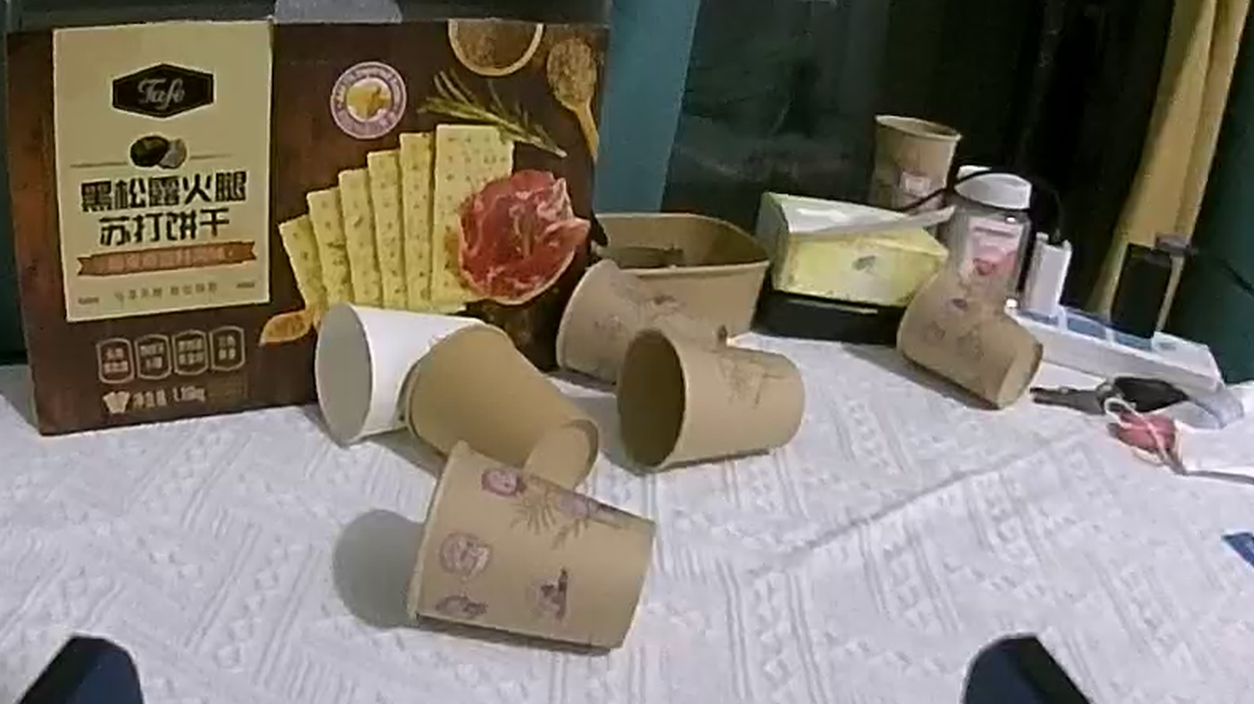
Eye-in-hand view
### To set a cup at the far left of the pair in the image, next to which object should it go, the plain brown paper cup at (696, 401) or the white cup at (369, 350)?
The white cup.

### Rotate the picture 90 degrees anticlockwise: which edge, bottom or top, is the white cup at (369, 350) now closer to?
Bottom.

